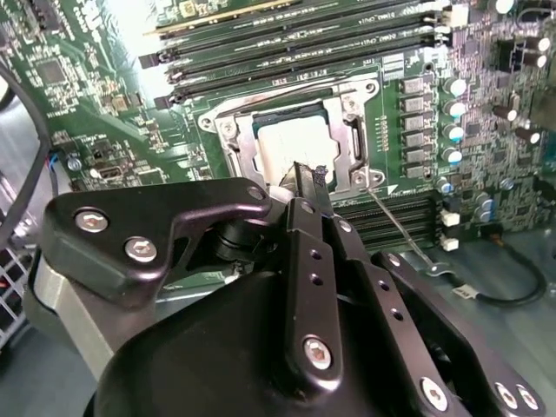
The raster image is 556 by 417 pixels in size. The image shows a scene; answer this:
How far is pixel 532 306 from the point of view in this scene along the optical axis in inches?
7.44

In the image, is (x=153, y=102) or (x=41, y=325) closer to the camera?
(x=41, y=325)

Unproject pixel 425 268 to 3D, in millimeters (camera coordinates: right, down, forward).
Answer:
(101, 42, 234)

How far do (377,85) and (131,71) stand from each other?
0.134m

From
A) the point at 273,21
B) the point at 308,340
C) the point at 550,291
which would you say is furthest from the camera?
the point at 550,291

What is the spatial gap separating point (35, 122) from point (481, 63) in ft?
0.807

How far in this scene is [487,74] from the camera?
186 mm

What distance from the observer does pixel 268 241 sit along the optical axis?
0.114 metres

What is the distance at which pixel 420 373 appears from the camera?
68 mm

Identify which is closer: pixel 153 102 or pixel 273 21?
pixel 273 21

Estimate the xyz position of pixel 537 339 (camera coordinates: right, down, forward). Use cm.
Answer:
(13.3, 6.8, 17.4)

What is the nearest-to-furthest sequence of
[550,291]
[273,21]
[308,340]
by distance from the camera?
[308,340] → [273,21] → [550,291]

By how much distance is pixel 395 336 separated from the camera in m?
0.075

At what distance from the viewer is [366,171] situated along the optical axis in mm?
209

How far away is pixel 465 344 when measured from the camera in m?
0.091

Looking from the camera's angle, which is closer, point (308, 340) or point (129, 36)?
point (308, 340)

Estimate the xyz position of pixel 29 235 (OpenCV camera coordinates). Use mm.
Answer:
(-180, 21, 249)

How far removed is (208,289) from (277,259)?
172mm

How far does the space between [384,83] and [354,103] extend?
0.066 feet

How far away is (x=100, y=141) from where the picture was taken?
20.3 cm

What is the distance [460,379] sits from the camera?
88 millimetres

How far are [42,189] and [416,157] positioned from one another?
0.246 meters
